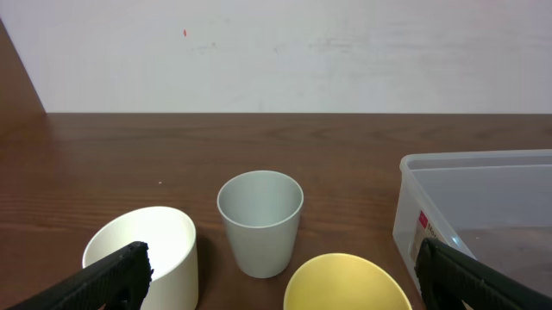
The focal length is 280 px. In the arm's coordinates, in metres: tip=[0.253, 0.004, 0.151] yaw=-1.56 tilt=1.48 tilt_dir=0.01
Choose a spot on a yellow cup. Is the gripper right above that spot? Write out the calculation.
Yellow cup: pixel (345, 280)
Going straight down, the gripper lands: below the picture
Offset right in the picture ≈ 0.051 m
Offset up in the picture ≈ 0.060 m
Picture right, in the arm's axes = (cos(yaw), sin(yaw)) = (cos(-1.56), sin(-1.56)) = (0.011, -1.000)
Picture up, in the arm's axes = (-sin(yaw), cos(yaw)) = (1.000, 0.011)
Move = offset right · picture right + offset up · picture up = 0.051 · (0.011, -1.000) + 0.060 · (1.000, 0.011) = (0.061, -0.050) m
Goal = tip + move = (0.253, 0.004) + (0.061, -0.050) = (0.314, -0.046) m
Distance to move = √(0.061² + (-0.050)²) = 0.079 m
Lined up (within 0.02 m)? 0.079 ≥ 0.02, so no
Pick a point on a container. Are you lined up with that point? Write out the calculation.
Container: pixel (470, 160)
Going straight down, the gripper lands: below the picture
Offset right in the picture ≈ 0.188 m
Offset up in the picture ≈ 0.163 m
Picture right, in the arm's axes = (cos(yaw), sin(yaw)) = (cos(-1.56), sin(-1.56)) = (0.011, -1.000)
Picture up, in the arm's axes = (-sin(yaw), cos(yaw)) = (1.000, 0.011)
Move = offset right · picture right + offset up · picture up = 0.188 · (0.011, -1.000) + 0.163 · (1.000, 0.011) = (0.165, -0.186) m
Goal = tip + move = (0.253, 0.004) + (0.165, -0.186) = (0.418, -0.182) m
Distance to move = √(0.165² + (-0.186)²) = 0.249 m
Lined up (within 0.02 m)? 0.249 ≥ 0.02, so no
